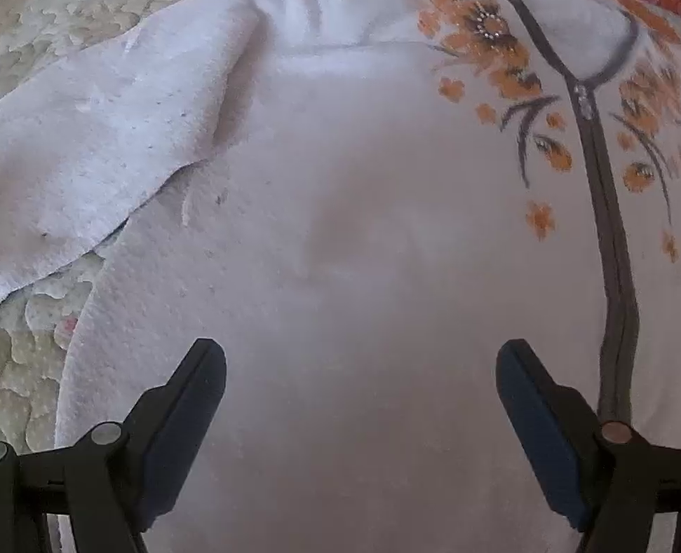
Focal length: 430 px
What's the depth of the pale pink zip-front garment seen at (367,193) in this frame? (Unit: cm)

20.3

What depth does the camera see the surface at (680,226) at? (Unit: cm)

19.8

Work out how far the surface at (210,351) is from the camera's viewpoint. (Unit: cm)

10.6

What's the depth to the surface at (311,359)? (Unit: cm)

16.5

Compute the depth of the surface at (247,145) in camera coordinates. (Unit: cm)

21.2

How far from the camera would you say the surface at (283,460) is? (Unit: cm)

14.7

